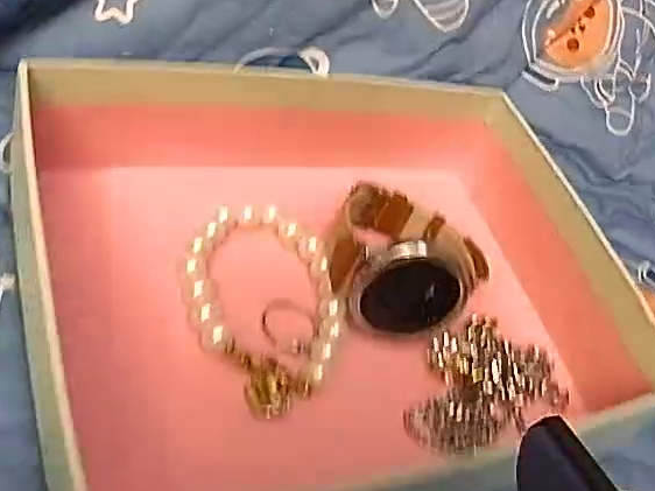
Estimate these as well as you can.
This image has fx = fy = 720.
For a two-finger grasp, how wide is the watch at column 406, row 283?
about 5.2 centimeters

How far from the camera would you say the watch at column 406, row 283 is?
about 22.8 centimeters

